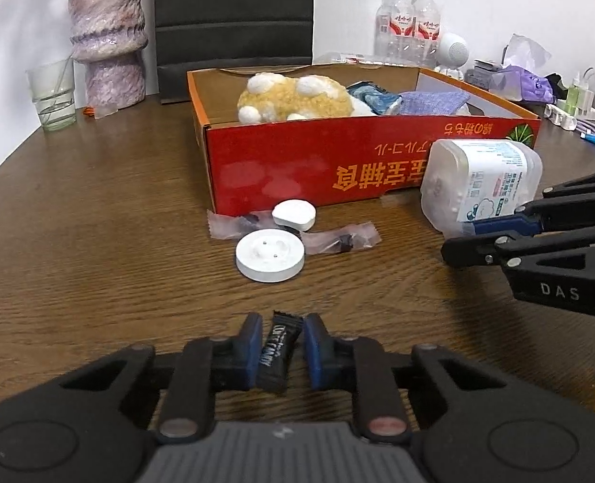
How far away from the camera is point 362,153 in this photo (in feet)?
0.83

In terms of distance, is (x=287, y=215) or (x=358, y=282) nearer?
(x=358, y=282)

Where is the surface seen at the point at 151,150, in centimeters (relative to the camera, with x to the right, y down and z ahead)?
(-16.2, -10.1, 36.6)

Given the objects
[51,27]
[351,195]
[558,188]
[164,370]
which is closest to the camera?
[164,370]

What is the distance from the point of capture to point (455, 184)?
222 millimetres

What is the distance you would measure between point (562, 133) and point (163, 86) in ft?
2.47

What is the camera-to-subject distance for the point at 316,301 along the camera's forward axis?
0.20m

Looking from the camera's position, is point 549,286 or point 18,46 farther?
point 18,46

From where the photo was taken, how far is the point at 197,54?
0.50m

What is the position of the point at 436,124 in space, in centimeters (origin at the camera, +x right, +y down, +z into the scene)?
(11.0, -9.2, 25.6)

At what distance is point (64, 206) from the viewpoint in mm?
273

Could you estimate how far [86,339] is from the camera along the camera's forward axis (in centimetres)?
16.5

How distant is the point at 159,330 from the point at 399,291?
13.6 centimetres

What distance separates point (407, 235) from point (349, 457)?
21.1cm

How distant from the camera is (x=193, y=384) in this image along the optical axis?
75mm

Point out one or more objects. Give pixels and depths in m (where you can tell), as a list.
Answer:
- red cardboard box [363,154]: 0.254 m
- black candy packet [279,354]: 0.152 m
- clear cotton-swab tub [478,188]
- glass [51,95]
- plush toy [295,100]: 0.268 m

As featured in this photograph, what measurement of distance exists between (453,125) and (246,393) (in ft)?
0.82

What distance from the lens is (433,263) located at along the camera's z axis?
22.4cm
